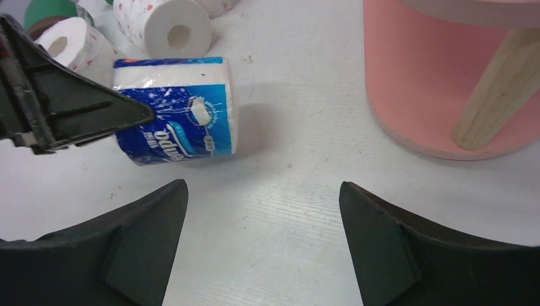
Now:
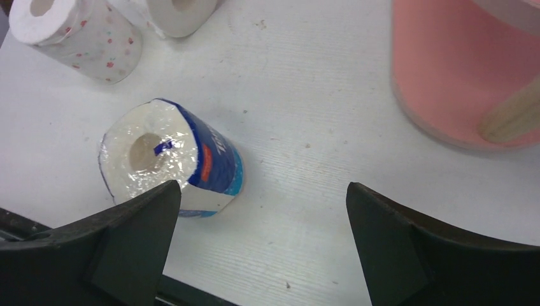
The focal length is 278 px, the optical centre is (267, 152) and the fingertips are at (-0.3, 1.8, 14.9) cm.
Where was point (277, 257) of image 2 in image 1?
[259, 280]
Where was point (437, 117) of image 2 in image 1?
[409, 128]
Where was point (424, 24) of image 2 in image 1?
[391, 46]
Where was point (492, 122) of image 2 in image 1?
[460, 127]
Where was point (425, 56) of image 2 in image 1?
[394, 73]
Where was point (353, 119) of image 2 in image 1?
[333, 138]
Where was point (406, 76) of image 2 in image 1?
[378, 92]
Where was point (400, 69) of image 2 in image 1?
[372, 87]
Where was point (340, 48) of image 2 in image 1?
[320, 74]
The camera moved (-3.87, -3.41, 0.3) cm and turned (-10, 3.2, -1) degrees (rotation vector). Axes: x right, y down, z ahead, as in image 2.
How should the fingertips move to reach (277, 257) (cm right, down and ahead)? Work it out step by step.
Same point in image 1: (259, 280)
Lens distortion: small
With the camera's turn undone = (259, 280) rotated by (10, -3.2, 1) degrees = (243, 225)
Disparity in x = 243 - 277 = -34 px
Pixels from centre = 243 - 267 = -24 px
Depth = (focal length * move right - pixels from centre * move ahead) / disparity = (278 * (-3.87) - (-24) * 0.3) / (-34) = (-1075.86 - (-7.2)) / (-34) = -1068.66 / (-34) = 31.4 cm
Right of the camera = (x - centre x) * depth / focal length = (277 - 267) * 31.4 / 278 = 1.1 cm
Down from the camera = (y - centre y) * depth / focal length = (257 - 152) * 31.4 / 278 = 11.9 cm
Offset = (right, down, depth) - fingertips = (1.1, 11.9, 31.4) - (-0.3, 1.8, 14.9) = (1.4, 10.1, 16.5) cm
Between the fingers? no
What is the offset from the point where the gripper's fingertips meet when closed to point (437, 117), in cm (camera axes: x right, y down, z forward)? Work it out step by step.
Same point in image 1: (409, 128)
Lens distortion: small
With the camera's turn undone = (409, 128) rotated by (10, -3.2, 1) degrees = (395, 82)
Disparity in x = 395 - 437 = -42 px
Pixels from centre = 395 - 267 = 128 px
Depth = (focal length * move right - pixels from centre * move ahead) / disparity = (278 * (-3.87) - 128 * 0.3) / (-42) = (-1075.86 - 38.4) / (-42) = -1114.26 / (-42) = 26.5 cm
Right of the camera: about 16.4 cm
Down from the camera: about -3.4 cm
Offset = (right, down, depth) - fingertips = (16.4, -3.4, 26.5) - (-0.3, 1.8, 14.9) = (16.7, -5.2, 11.6) cm
Between the fingers? no
